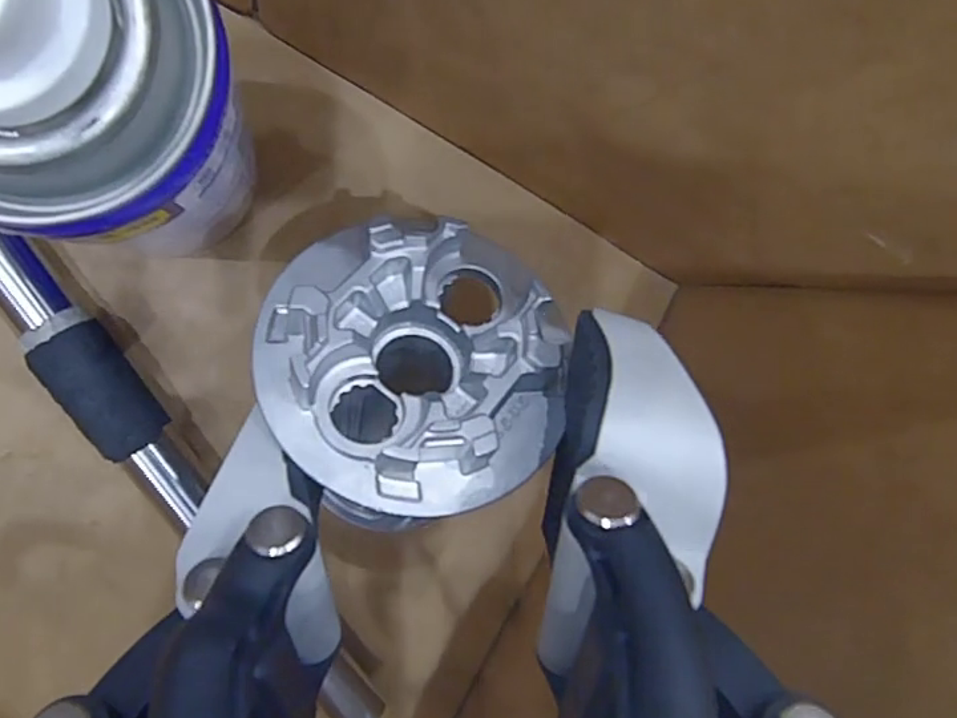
the round grey metal casting width, estimated: 5 centimetres.
the black grip depth: 15 centimetres.
depth at the upright spray can: 6 centimetres.
